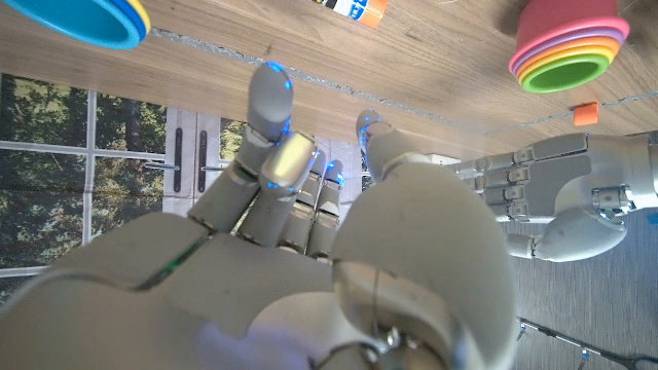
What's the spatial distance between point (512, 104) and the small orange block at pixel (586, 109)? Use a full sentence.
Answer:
The direct distance between point (512, 104) and the small orange block at pixel (586, 109) works out to 102 millimeters.
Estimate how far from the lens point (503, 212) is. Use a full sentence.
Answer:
Looking through the camera, point (503, 212) is about 293 millimeters away.
